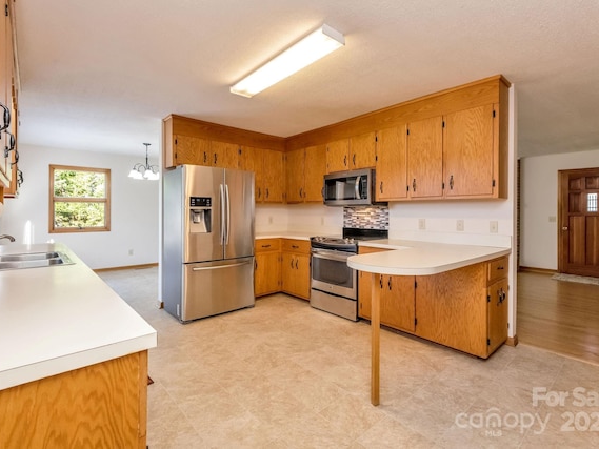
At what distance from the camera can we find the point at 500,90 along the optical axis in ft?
8.61

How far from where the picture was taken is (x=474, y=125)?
274cm

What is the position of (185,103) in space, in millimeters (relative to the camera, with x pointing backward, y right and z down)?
(-3313, -1169, -1247)

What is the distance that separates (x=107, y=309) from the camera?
1114mm

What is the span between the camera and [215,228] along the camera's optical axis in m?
3.60

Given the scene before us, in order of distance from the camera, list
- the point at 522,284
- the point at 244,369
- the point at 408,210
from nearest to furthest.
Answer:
the point at 244,369 → the point at 408,210 → the point at 522,284

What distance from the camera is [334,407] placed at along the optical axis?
6.45ft

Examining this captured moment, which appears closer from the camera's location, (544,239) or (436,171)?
(436,171)

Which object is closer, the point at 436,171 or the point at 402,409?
the point at 402,409

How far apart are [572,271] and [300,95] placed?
6067 millimetres

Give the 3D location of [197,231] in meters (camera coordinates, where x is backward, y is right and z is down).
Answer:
(-3.50, -1.11, 0.08)

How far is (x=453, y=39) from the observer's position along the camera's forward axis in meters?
2.07

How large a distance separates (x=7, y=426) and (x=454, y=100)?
335cm

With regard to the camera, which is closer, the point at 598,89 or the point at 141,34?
the point at 141,34

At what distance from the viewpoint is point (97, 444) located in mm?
834

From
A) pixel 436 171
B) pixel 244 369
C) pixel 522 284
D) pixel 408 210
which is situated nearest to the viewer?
pixel 244 369

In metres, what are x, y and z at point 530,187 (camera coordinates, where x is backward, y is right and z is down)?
(-6.17, 4.50, -0.72)

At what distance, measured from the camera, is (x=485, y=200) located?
2.97 metres

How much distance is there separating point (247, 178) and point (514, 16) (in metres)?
2.87

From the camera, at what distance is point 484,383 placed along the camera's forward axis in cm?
222

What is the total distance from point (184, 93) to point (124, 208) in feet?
14.1

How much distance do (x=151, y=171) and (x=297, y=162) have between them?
243 cm

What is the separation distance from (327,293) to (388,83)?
7.57 ft
